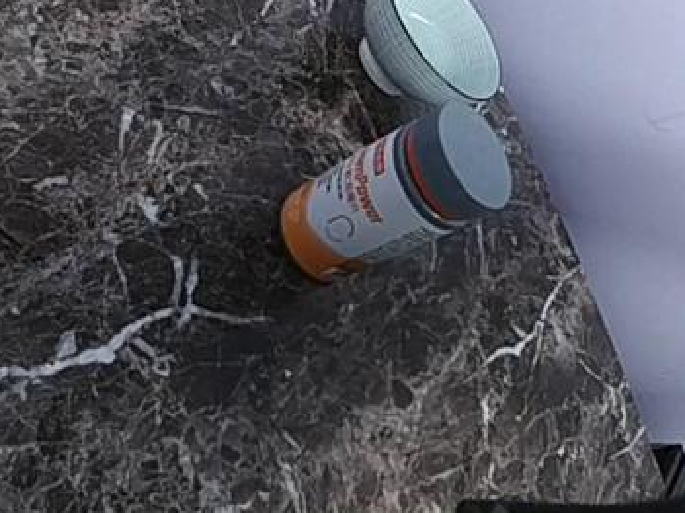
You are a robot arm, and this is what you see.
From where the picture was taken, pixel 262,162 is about 347 millimeters away.
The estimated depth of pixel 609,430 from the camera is 523 millimeters.
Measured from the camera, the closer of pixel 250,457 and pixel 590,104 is pixel 250,457.
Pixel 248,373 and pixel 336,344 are 59 millimeters apart.
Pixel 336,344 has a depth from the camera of 341 millimeters.
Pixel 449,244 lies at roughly 440 millimeters from the camera.
